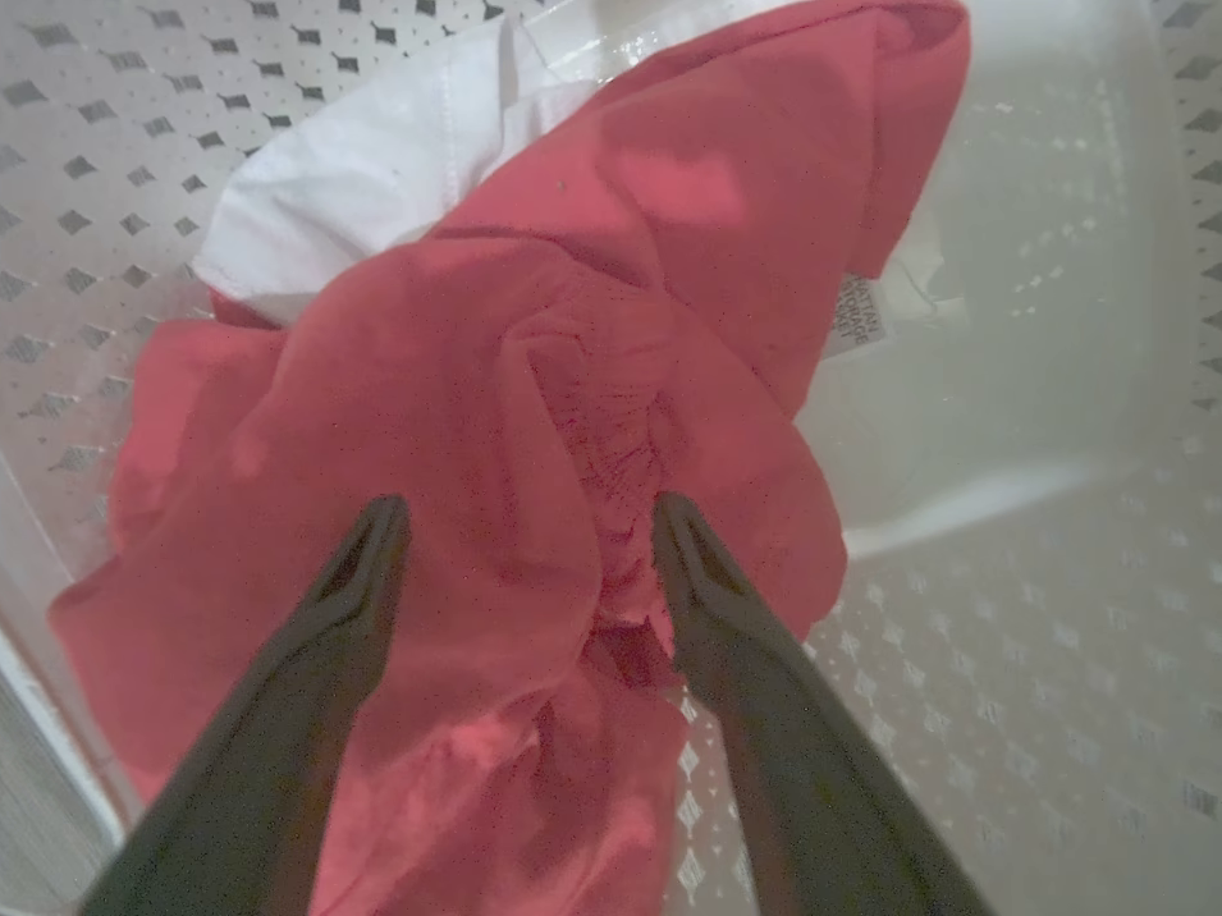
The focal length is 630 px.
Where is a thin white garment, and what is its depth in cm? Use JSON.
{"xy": [357, 178], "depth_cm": 16.1}
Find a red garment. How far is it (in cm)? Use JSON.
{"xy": [631, 274], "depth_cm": 13.2}
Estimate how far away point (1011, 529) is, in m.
0.187
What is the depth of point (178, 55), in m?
0.105
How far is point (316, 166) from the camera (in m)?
0.152
